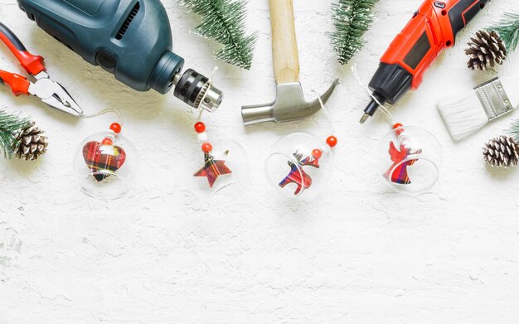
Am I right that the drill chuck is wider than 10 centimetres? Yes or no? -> no
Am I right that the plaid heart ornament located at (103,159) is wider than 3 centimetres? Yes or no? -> yes
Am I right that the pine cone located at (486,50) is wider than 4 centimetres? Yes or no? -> yes
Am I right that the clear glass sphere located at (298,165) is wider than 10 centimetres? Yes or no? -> no
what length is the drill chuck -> The overall length of the drill chuck works out to 6.5 centimetres.
